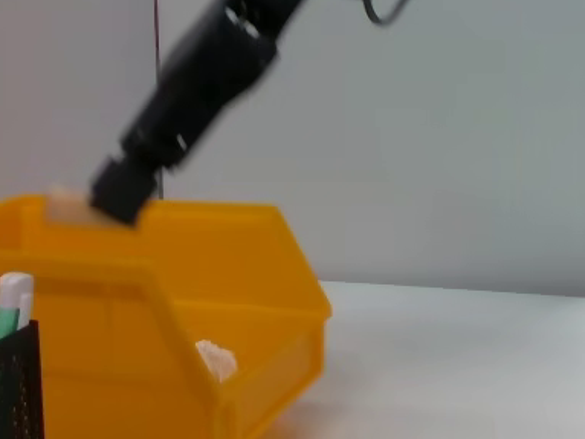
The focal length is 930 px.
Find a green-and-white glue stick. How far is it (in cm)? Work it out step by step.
Location: (8, 306)
Edge pixels: (7, 335), (21, 272)
Size in the image = √((21 − 7)² + (335 − 272)²) = 65 px
Actual size ≈ 2.5 cm
Distance = focal length × actual size ÷ size in the image = 930 × 2.5 ÷ 65 = 35.8 cm
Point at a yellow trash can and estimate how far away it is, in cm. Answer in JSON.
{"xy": [136, 315], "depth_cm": 43.9}
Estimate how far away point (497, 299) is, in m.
0.779
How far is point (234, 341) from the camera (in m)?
0.555
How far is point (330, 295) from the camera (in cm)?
79.9
